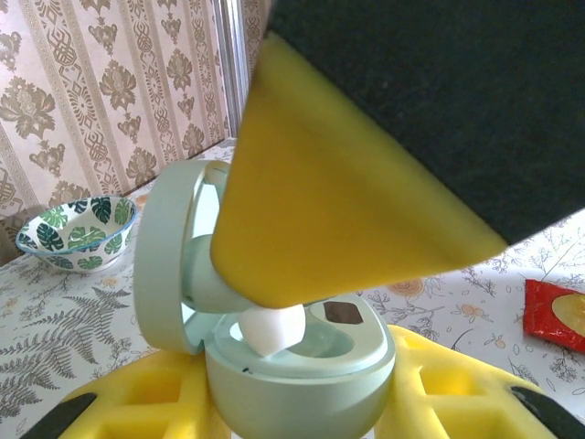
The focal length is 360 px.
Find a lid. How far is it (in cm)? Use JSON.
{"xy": [171, 325], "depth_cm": 5.9}
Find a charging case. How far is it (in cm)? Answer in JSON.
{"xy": [324, 388], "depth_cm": 5.6}
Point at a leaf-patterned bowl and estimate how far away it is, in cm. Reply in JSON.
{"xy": [79, 237], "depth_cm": 44.3}
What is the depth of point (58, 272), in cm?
41.2
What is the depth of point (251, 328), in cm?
6.2
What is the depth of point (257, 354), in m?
0.06
